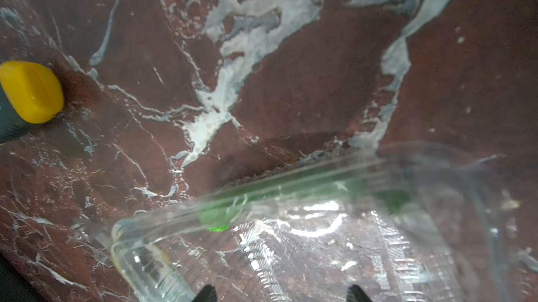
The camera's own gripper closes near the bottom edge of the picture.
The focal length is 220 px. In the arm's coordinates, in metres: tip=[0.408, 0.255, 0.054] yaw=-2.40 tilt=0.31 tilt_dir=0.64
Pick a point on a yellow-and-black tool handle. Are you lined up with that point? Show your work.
Yellow-and-black tool handle: pixel (33, 84)
Going straight down, the gripper lands at: (302, 234)
Offset right in the picture ≈ -0.153 m
Offset up in the picture ≈ 0.077 m
Picture right, in the arm's axes = (cos(yaw), sin(yaw)) = (cos(-2.40), sin(-2.40)) = (-0.737, -0.675)
Picture up, in the arm's axes = (-sin(yaw), cos(yaw)) = (0.675, -0.737)
Move = offset right * picture right + offset up * picture up = -0.153 * (-0.737, -0.675) + 0.077 * (0.675, -0.737) = (0.165, 0.047) m
Goal = tip + move = (0.408, 0.255) + (0.165, 0.047) = (0.573, 0.302) m
Distance to move = sqrt(0.165^2 + 0.047^2) = 0.172 m
Lined up (within 0.02 m)? 0.172 >= 0.02, so no
